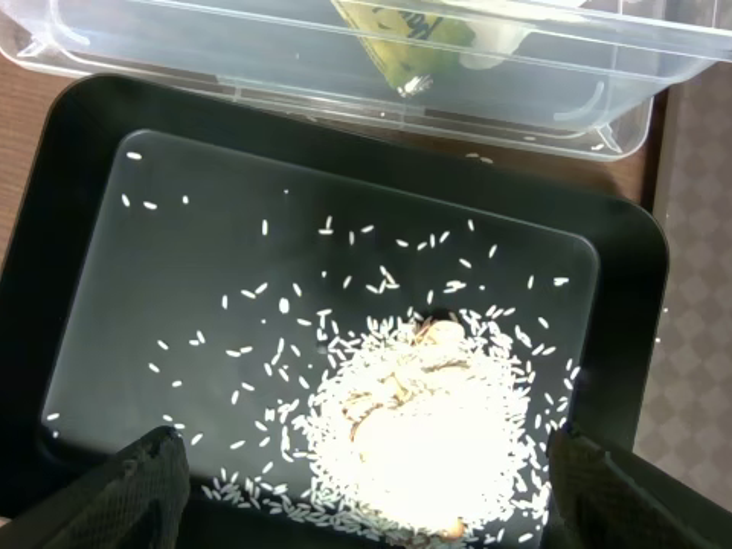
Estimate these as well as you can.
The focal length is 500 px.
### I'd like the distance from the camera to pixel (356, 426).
It's about 23 centimeters away.

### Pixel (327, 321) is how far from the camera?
About 24 centimeters from the camera.

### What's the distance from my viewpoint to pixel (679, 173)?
Maybe 25 centimeters.

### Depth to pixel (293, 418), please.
Approximately 24 centimeters.

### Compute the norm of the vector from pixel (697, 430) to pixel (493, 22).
My estimate is 22 centimeters.

